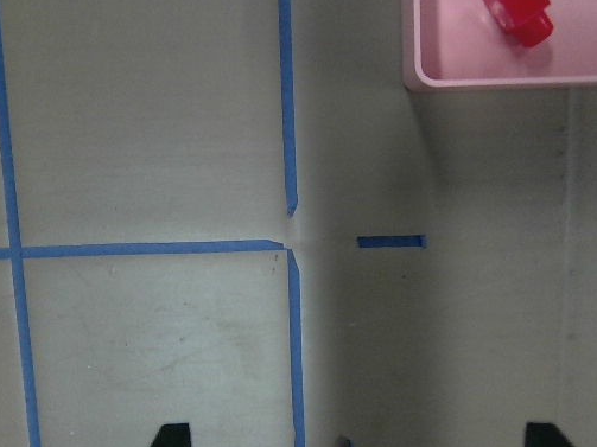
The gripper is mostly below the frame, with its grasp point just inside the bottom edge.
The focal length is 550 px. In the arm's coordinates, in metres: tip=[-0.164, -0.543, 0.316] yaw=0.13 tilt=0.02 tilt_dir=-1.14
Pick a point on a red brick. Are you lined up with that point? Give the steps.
Red brick: pixel (516, 4)
Spot straight below the gripper: (331, 253)
Error right in the picture ~ 0.144 m
Error up in the picture ~ 0.199 m
Picture right, in the arm's axes = (cos(yaw), sin(yaw)) = (cos(0.13), sin(0.13)) = (0.992, 0.130)
Picture up, in the arm's axes = (-sin(yaw), cos(yaw)) = (-0.130, 0.992)
Move = error right * picture right + error up * picture up = 0.144 * (0.992, 0.130) + 0.199 * (-0.130, 0.992) = (0.117, 0.216) m
Goal = tip + move = (-0.164, -0.543) + (0.117, 0.216) = (-0.047, -0.327) m
Length of the move = sqrt(0.117**2 + 0.216**2) = 0.246 m
Lined up (within 0.02 m)? 0.246 >= 0.02, so no
